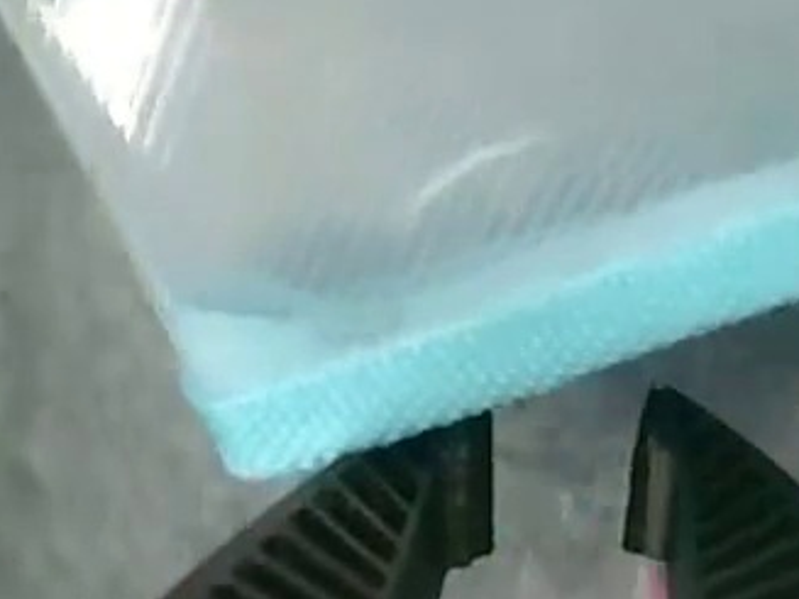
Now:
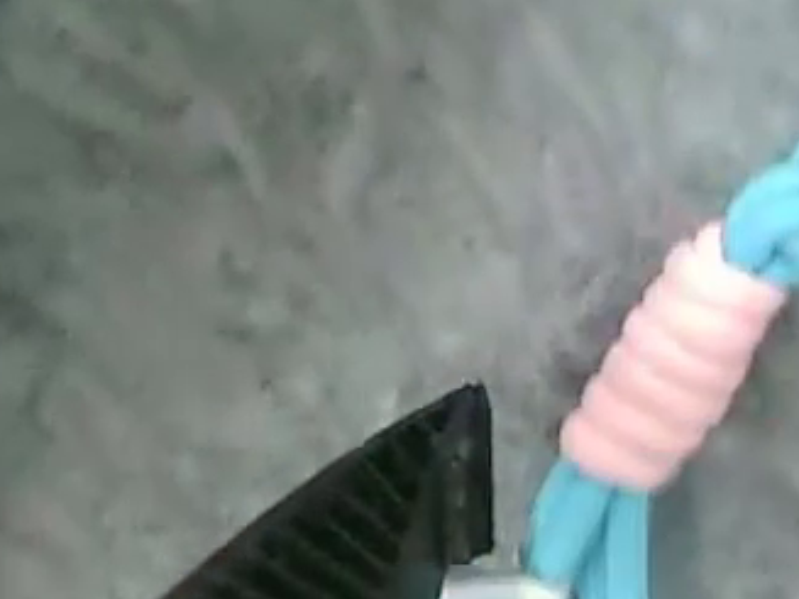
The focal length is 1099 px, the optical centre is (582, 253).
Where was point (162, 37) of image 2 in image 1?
out of view
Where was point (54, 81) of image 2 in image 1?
out of view
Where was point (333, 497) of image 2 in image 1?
on the gripper
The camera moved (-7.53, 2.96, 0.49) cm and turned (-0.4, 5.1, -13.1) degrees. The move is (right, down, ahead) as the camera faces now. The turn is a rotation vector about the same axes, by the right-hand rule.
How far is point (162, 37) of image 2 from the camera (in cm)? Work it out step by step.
In image 1: out of view, so can't triangulate
Depth ≈ 13.0 cm
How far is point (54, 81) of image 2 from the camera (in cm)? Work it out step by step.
In image 1: out of view, so can't triangulate
Depth ≈ 13.2 cm
